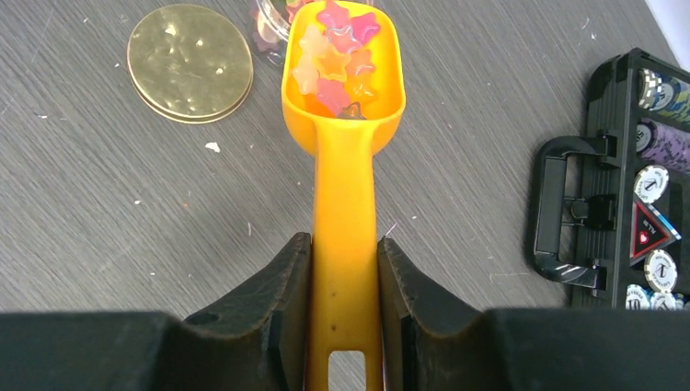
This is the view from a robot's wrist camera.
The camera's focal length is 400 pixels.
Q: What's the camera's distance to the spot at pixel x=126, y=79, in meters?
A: 0.275
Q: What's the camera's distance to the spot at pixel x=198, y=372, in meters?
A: 0.043
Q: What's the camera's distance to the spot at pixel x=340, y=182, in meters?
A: 0.142
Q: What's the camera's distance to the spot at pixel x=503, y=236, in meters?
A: 0.370
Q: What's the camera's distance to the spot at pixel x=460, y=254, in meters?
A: 0.353
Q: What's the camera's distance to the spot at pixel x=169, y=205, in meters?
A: 0.278
